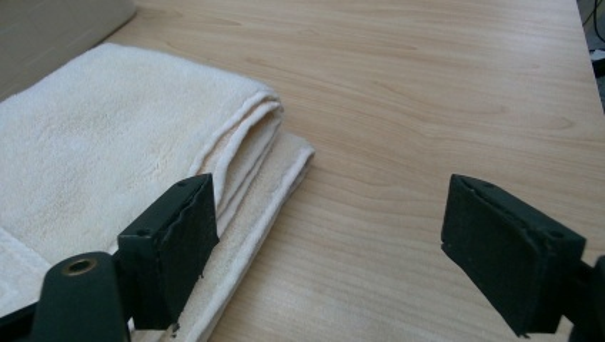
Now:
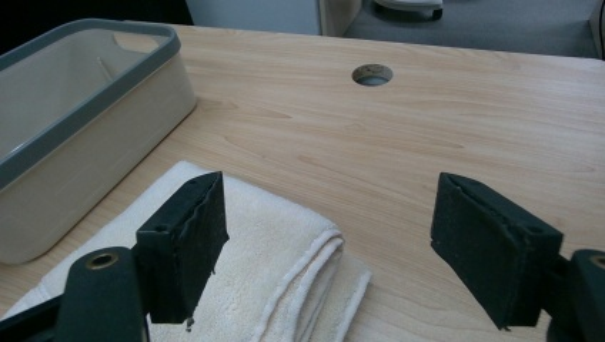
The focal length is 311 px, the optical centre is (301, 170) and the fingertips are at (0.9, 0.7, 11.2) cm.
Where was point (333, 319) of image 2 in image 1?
[269, 185]
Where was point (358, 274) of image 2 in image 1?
[299, 147]
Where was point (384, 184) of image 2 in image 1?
[335, 81]
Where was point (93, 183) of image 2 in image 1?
[4, 75]
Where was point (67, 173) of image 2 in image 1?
out of view
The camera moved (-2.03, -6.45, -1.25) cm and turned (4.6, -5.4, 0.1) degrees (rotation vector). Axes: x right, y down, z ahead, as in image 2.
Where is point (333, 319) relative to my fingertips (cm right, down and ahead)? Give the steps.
Same point in image 1: (269, 185)
Lens distortion: small
Corrected for the turn = (269, 185) rotated by (-4.6, 5.4, -0.1) degrees = (298, 210)
Disparity in y = 210 - 319 = -109 px
Pixels from centre = 210 - 170 = 40 px
Depth = (focal length * move down - pixels from centre * move ahead) / disparity = (311 * (-6.45) - 40 * (-1.25)) / (-109) = (-2005.95 - (-50)) / (-109) = -1955.95 / (-109) = 17.9 cm
Right of the camera = (x - centre x) * depth / focal length = (333 - 301) * 17.9 / 311 = 1.8 cm
Down from the camera = (y - centre y) * depth / focal length = (319 - 170) * 17.9 / 311 = 8.6 cm
From the fingertips = (right, down, depth) - fingertips = (1.8, 8.6, 17.9) - (0.9, 0.7, 11.2) = (0.9, 7.9, 6.7) cm
Between the fingers? no
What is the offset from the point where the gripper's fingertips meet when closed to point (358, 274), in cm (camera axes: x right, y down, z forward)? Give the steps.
Same point in image 1: (299, 147)
Lens distortion: small
Corrected for the turn = (299, 147) rotated by (-4.6, 5.4, -0.1) degrees = (328, 172)
Disparity in y = 172 - 274 = -102 px
Pixels from centre = 172 - 170 = 2 px
Depth = (focal length * move down - pixels from centre * move ahead) / disparity = (311 * (-6.45) - 2 * (-1.25)) / (-102) = (-2005.95 - (-2.5)) / (-102) = -2003.45 / (-102) = 19.6 cm
Right of the camera = (x - centre x) * depth / focal length = (358 - 301) * 19.6 / 311 = 3.6 cm
Down from the camera = (y - centre y) * depth / focal length = (274 - 170) * 19.6 / 311 = 6.6 cm
From the fingertips = (right, down, depth) - fingertips = (3.6, 6.6, 19.6) - (0.9, 0.7, 11.2) = (2.7, 5.9, 8.4) cm
Between the fingers? no
